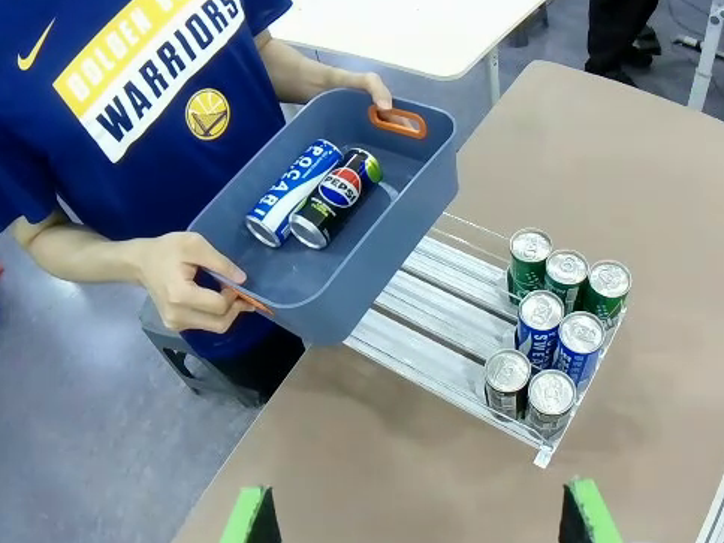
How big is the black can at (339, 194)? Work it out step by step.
True size ≈ 12.5 cm
Edges: (300, 239), (373, 156)
Size in the image = √((373 − 300)² + (239 − 156)²) = 111 px
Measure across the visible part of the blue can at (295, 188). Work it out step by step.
True size ≈ 14.0 cm
Edges: (257, 239), (331, 142)
Size in the image = √((331 − 257)² + (239 − 142)²) = 122 px
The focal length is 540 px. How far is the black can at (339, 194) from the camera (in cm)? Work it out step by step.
Distance from the camera = focal length × true size ÷ size in the image = 540 × 12.5 ÷ 111 = 60.8 cm
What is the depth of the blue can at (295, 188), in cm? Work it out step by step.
Distance from the camera = focal length × true size ÷ size in the image = 540 × 14.0 ÷ 122 = 62.0 cm
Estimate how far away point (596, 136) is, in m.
0.90
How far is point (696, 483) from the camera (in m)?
0.61
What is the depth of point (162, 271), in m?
0.49
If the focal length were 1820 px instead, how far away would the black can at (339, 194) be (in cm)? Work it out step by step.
Distance from the camera = focal length × true size ÷ size in the image = 1820 × 12.5 ÷ 111 = 205.0 cm
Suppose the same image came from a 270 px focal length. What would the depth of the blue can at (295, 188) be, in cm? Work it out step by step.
Distance from the camera = focal length × true size ÷ size in the image = 270 × 14.0 ÷ 122 = 31.0 cm
